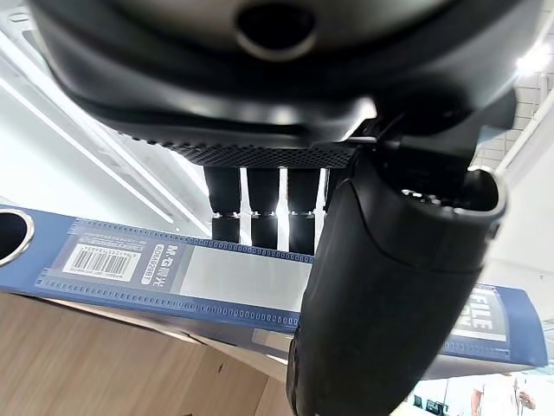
[request] What's the depth of pixel x=433, y=354 in this frame? A rough figure will do. Answer in a sentence.
[reply] The depth is 7 cm.
[request] Tell me how far into the scene pixel x=429, y=307 sits, measured from the camera. A rough figure will do. Tell me briefly.
[reply] About 6 cm.
[request] I wonder if pixel x=263, y=330 is further away from the camera than pixel x=211, y=136. (yes/no)
[reply] Yes.
[request] Length of the straight line joining pixel x=211, y=136 and pixel x=429, y=307? A rough figure will do. Tell me briefly.
[reply] Best guess: 6 cm.
[request] Depth estimate for pixel x=198, y=128, please. A rough figure will do. Answer in a sentence.
[reply] Its depth is about 6 cm.
